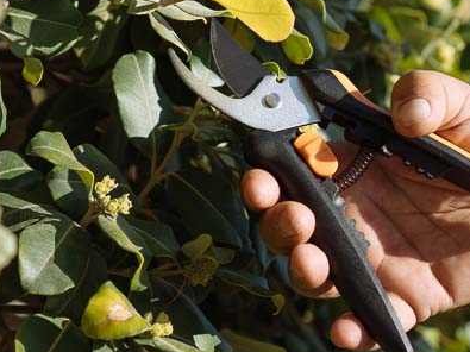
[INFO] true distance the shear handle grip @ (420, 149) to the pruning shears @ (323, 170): 49 millimeters
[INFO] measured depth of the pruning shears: 838 millimeters
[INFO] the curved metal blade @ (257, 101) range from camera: 820 millimeters
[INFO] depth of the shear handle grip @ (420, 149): 847 millimeters
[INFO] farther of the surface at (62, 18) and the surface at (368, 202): The surface at (368, 202)
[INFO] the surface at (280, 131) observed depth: 822 millimeters
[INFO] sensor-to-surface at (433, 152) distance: 845 millimeters
